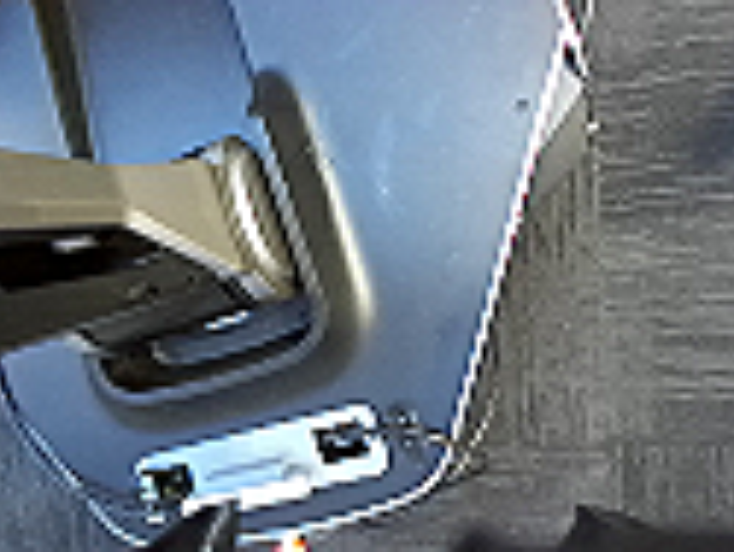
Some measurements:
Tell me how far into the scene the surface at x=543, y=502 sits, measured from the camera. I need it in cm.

Roughly 72.0 cm.

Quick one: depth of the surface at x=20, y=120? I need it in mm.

Maybe 473 mm.

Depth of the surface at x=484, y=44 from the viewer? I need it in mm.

About 393 mm.

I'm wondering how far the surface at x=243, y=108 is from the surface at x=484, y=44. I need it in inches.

It's about 8.2 in.

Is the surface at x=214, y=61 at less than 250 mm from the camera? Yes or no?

no

